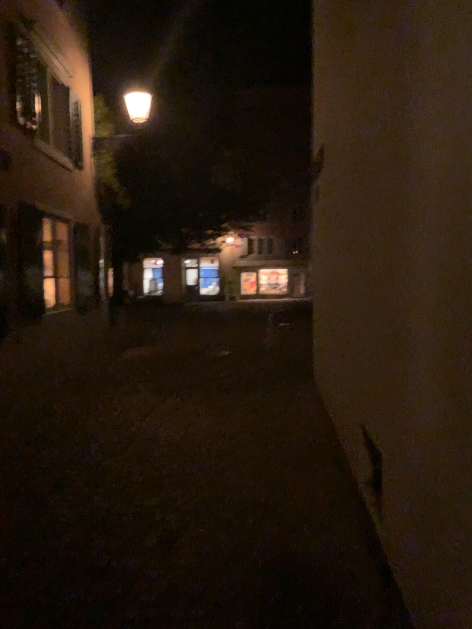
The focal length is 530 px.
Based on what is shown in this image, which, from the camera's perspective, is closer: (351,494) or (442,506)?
(442,506)

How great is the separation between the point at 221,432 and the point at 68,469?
138 centimetres

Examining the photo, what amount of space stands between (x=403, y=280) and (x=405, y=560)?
0.99 meters

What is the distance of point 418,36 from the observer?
1.73m

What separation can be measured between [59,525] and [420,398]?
2.43 m

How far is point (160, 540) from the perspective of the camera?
9.80 ft

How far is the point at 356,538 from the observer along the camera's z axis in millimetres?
2893

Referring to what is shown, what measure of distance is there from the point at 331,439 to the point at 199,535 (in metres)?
1.54

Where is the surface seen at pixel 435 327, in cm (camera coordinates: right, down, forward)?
(64, 6, 169)

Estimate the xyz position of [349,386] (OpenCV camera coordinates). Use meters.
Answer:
(0.68, 0.47, 3.15)

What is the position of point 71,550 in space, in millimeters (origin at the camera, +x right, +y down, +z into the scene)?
(-911, 1351, 2936)

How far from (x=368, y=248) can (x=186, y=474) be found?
2.25m

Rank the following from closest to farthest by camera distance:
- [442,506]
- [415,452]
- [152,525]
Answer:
[442,506] < [415,452] < [152,525]

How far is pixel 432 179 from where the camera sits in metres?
1.66

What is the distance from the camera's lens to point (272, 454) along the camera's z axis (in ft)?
13.8

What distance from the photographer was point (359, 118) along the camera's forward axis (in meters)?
2.72

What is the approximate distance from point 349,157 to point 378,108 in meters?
0.73

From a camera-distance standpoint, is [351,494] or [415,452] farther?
[351,494]

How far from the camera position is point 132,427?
5.00 m

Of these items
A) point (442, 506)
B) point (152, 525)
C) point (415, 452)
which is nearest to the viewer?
point (442, 506)

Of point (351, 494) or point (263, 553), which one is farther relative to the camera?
point (351, 494)

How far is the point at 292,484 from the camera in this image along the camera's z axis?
11.9 feet

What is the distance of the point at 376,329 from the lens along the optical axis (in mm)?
2447
